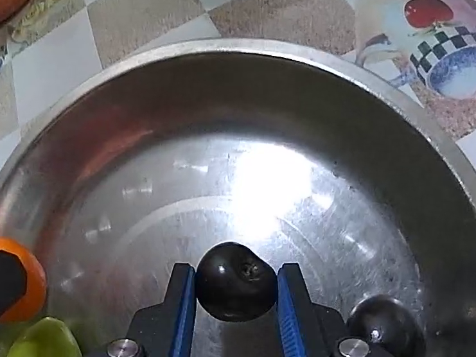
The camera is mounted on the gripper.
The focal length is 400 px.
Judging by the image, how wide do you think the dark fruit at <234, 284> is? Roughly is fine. Around 1 inch.
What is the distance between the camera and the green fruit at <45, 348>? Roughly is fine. Around 6 inches.
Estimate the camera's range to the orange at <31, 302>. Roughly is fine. Around 5 inches.
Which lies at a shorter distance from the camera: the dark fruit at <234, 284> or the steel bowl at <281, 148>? The dark fruit.
